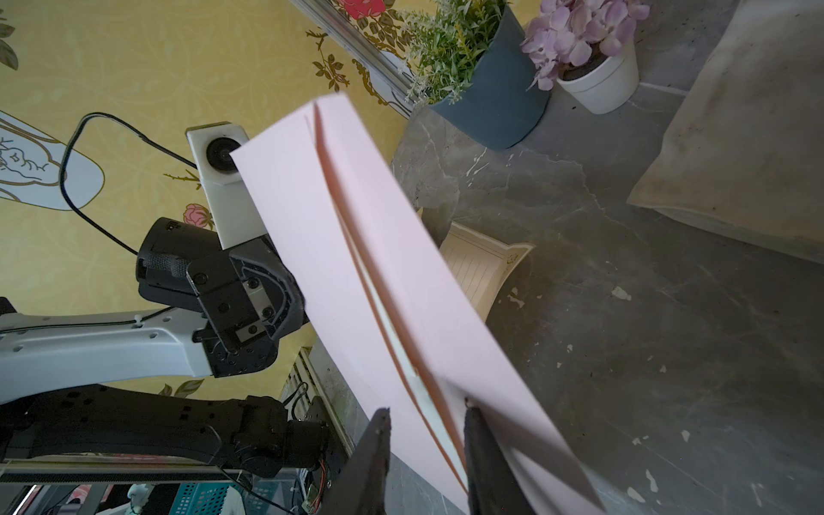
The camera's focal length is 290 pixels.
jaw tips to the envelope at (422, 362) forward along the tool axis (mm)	12
